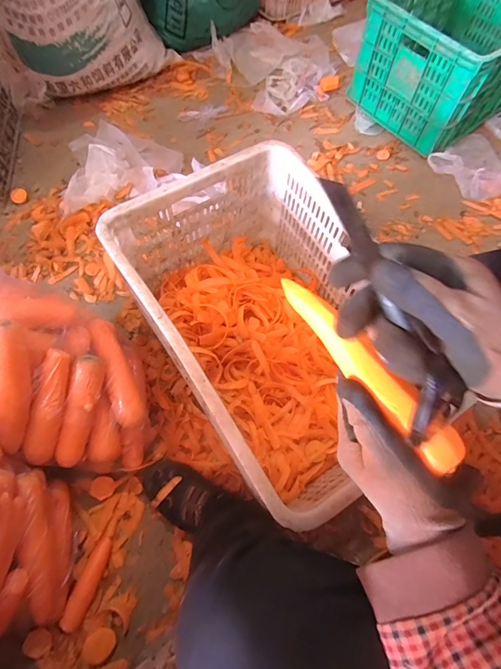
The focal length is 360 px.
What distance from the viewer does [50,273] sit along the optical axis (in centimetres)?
81.2

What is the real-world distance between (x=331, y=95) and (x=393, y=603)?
1241mm

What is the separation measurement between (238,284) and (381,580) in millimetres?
533

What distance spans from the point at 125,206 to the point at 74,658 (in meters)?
0.70

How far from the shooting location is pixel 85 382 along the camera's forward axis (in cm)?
54.6

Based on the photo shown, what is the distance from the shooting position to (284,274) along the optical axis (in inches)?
31.38

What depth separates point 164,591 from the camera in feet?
1.98

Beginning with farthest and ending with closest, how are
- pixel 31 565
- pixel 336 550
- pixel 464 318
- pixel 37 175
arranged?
pixel 37 175 > pixel 336 550 > pixel 31 565 > pixel 464 318

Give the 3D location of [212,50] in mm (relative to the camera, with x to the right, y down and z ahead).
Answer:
(-118, -875, 1114)

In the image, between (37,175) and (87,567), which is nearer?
(87,567)

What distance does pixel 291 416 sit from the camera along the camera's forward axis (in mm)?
668

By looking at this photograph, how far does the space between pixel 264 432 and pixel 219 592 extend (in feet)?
1.34

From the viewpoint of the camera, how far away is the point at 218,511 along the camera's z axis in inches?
20.79

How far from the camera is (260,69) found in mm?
1124

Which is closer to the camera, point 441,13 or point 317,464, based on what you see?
point 317,464

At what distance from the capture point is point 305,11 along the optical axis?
48.53 inches

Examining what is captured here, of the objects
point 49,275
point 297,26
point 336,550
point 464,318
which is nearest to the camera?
point 464,318

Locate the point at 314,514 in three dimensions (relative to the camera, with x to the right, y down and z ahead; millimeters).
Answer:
(70, 199, 400)

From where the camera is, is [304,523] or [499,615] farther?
[304,523]

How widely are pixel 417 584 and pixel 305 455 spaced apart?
0.40 metres

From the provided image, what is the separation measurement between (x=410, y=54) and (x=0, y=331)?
105.9cm

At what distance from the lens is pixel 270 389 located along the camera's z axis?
67.2 centimetres

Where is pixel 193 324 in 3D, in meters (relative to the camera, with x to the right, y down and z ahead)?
(-0.102, -0.018, 0.650)
